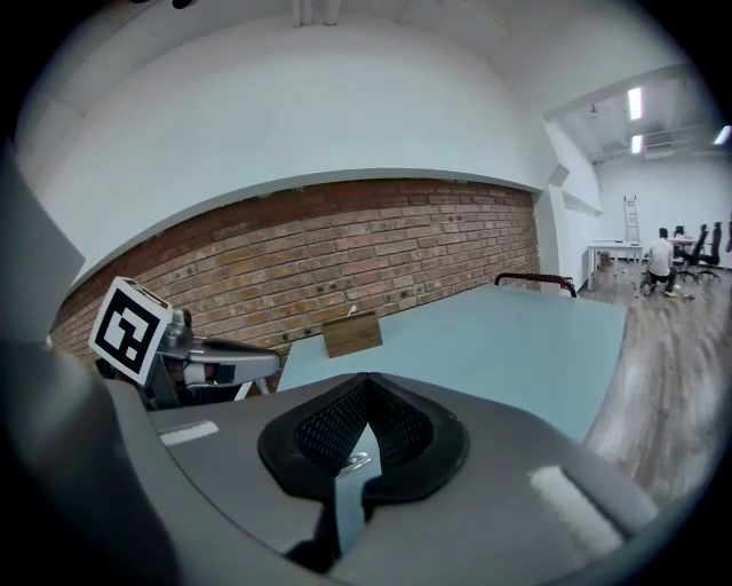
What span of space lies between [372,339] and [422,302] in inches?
17.32

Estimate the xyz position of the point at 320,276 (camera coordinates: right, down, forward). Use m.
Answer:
(-0.217, -0.052, 0.747)

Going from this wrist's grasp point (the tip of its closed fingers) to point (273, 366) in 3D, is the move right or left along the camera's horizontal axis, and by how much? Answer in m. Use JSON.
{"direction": "left", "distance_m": 0.099}

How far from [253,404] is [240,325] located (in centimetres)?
81.2

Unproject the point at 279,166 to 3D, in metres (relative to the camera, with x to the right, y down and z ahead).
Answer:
(-0.339, -0.460, 0.524)

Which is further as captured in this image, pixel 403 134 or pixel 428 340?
pixel 403 134

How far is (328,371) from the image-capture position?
1.552 ft

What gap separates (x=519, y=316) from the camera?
510 mm

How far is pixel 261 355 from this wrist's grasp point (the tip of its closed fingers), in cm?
12.5

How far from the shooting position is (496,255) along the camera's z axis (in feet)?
3.38

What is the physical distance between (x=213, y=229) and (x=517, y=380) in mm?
1156

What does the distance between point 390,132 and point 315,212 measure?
19.94 inches

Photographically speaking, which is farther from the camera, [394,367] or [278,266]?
[278,266]

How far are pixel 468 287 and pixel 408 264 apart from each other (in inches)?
17.47

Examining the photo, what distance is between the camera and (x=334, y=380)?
97 mm

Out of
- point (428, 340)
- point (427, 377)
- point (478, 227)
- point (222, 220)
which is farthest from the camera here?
point (478, 227)

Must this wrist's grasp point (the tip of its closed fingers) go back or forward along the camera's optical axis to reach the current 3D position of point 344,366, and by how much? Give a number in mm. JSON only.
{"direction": "forward", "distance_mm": 379}

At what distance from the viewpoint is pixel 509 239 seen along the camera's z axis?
41.81 inches

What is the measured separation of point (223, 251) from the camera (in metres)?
0.61

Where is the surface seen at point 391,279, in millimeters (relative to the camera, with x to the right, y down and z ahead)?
(111, -41, 836)

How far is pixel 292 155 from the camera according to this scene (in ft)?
1.74

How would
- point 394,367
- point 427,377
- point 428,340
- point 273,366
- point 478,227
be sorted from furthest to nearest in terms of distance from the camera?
point 478,227 > point 428,340 > point 394,367 > point 427,377 > point 273,366

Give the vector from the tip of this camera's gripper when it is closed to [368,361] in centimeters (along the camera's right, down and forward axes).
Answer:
(0.6, 16.7, 38.6)

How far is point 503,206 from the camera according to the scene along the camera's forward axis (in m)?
1.02

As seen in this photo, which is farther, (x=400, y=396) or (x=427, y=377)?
(x=427, y=377)

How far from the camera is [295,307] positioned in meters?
0.73

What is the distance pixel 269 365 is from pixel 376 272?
2.245 feet
